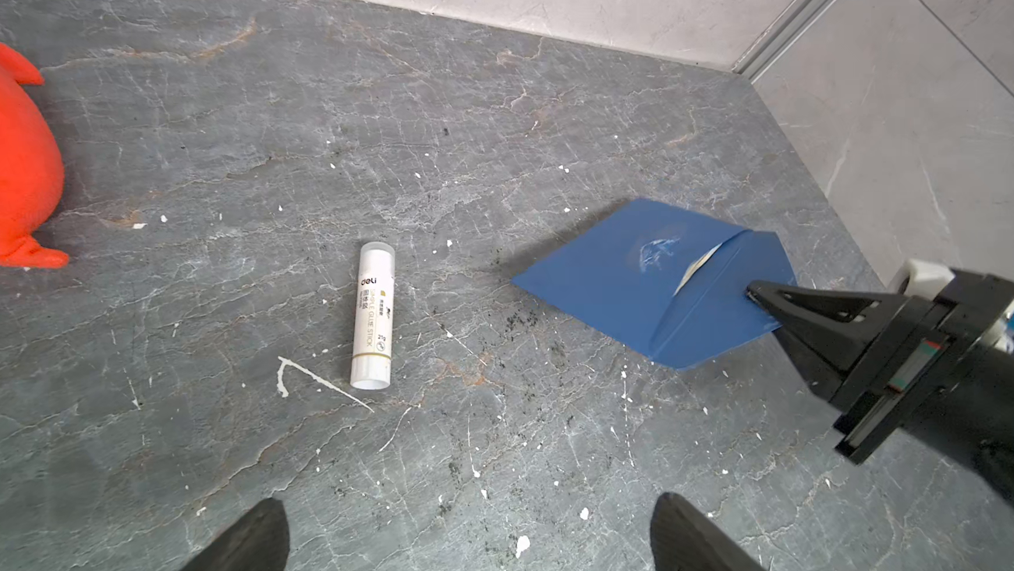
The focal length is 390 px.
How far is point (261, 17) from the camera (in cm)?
37.1
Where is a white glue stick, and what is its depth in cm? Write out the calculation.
Location: (374, 316)
Opposite edges: (369, 389), (381, 242)
Size in the image = √((381 - 369)² + (389 - 242)²) = 147 px
Physical size ≈ 9.9 cm
Depth = focal length · physical size / size in the image = 390 · 9.9 / 147 = 26.3 cm
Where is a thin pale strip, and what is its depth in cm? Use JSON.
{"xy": [697, 267], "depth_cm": 29.0}
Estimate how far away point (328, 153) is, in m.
0.333
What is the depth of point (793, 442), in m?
0.368
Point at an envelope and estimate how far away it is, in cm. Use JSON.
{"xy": [627, 284], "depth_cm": 29.6}
